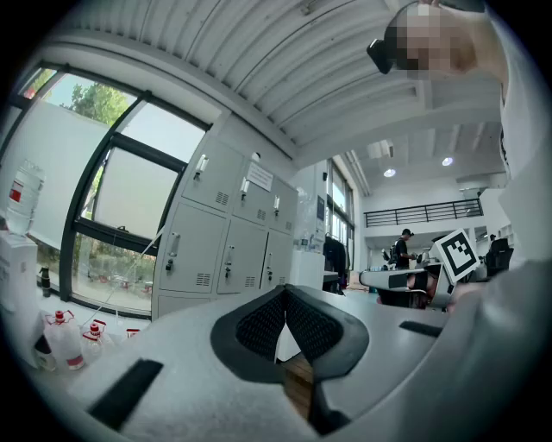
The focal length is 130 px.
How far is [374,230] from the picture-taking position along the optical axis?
15.846ft

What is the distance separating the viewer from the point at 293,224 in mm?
1143

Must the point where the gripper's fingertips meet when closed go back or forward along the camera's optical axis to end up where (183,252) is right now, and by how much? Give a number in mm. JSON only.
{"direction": "forward", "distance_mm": 434}

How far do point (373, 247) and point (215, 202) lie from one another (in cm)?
683.8

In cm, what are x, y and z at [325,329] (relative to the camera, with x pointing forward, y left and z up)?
(6.0, -2.7, -6.2)

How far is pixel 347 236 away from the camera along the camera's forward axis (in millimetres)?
4254

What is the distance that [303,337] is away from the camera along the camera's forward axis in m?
0.074

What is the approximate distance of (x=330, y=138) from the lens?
1510 mm

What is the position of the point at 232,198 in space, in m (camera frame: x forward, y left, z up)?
(0.761, 0.281, 0.141)

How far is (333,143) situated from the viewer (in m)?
1.474

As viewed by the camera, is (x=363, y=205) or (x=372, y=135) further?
(x=363, y=205)

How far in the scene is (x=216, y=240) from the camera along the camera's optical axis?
67.1 cm

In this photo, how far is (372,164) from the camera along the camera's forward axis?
13.832ft

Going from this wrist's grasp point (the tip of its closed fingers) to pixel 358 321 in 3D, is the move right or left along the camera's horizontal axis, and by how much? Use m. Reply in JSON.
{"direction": "right", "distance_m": 0.034}

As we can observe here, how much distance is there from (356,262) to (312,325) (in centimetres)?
547.6

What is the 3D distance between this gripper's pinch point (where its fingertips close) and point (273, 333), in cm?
4.5

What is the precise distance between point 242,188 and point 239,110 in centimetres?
121.9

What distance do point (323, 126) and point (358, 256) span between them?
4657 millimetres

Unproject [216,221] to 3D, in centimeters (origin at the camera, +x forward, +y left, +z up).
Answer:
(67.9, 34.5, -0.1)

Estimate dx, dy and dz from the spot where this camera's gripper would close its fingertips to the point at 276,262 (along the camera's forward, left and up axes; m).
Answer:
(0.842, 0.025, -0.260)

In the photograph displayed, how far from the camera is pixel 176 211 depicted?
538 mm

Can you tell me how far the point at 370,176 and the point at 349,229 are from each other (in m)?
2.587

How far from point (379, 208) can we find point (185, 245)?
6.557 metres

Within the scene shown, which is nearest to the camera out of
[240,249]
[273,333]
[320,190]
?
[273,333]

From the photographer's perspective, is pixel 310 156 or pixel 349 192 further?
pixel 349 192

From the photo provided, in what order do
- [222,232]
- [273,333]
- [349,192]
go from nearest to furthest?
[273,333] < [222,232] < [349,192]

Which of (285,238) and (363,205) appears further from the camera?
(363,205)
